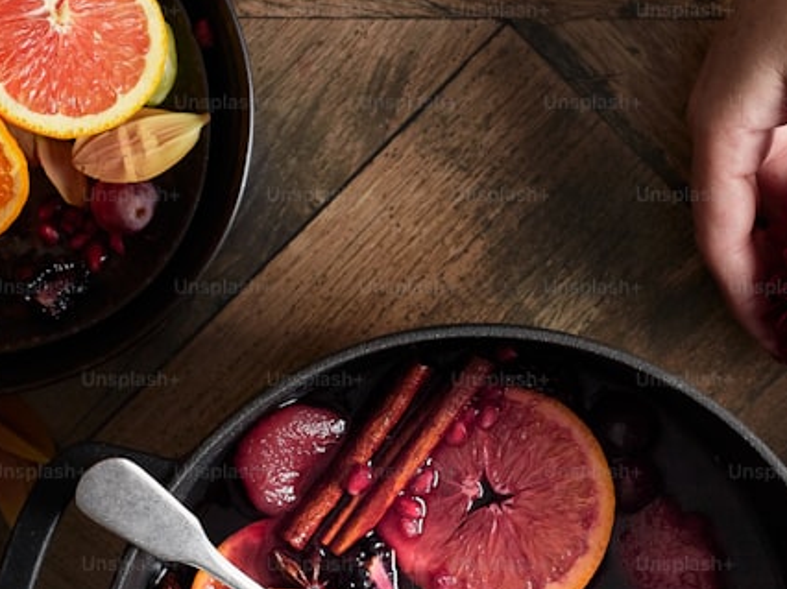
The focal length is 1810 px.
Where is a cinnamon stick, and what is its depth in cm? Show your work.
Pixel: (409, 458)
Edge pixels: (333, 552), (488, 360)
Size in the image = sqrt((488 - 333)**2 + (552 - 360)**2) = 247 px
True size ~ 8.8 cm
Distance from the camera = focal length * true size / size in the image = 1810 * 8.8 / 247 = 64.5 cm
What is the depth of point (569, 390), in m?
0.648
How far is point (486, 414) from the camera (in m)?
0.649
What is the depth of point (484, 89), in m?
0.664
